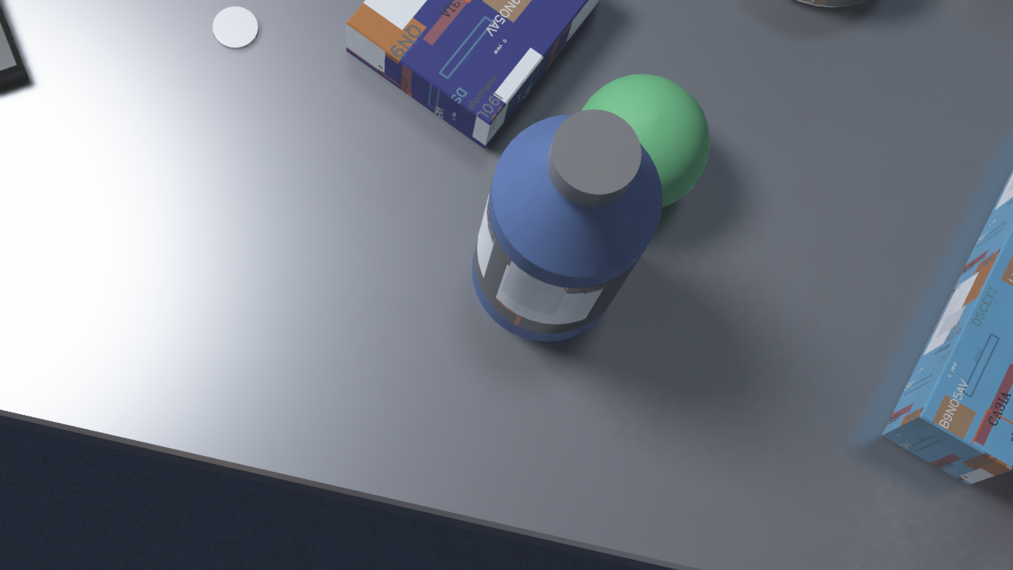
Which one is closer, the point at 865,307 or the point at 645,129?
the point at 645,129

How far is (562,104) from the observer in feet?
2.10

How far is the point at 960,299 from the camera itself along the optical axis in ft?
2.01

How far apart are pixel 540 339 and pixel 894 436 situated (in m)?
0.15

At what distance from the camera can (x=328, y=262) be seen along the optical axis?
610mm

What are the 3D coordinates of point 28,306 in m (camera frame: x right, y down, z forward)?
(-0.195, 0.009, 0.593)

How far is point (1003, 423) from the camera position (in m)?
0.57

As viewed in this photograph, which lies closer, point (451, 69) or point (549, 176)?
point (549, 176)

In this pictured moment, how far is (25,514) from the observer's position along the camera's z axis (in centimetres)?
147.1

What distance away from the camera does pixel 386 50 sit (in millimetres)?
607

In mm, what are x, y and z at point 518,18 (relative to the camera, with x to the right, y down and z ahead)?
(5, -113, 617)

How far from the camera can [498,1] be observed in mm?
618

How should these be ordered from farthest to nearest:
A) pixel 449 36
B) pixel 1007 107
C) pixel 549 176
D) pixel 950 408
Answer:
1. pixel 1007 107
2. pixel 449 36
3. pixel 950 408
4. pixel 549 176

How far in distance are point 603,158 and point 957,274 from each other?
0.753ft

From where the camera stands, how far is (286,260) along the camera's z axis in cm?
60.9

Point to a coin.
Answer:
(235, 28)

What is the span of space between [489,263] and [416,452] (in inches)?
3.47

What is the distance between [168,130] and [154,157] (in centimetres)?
1.4
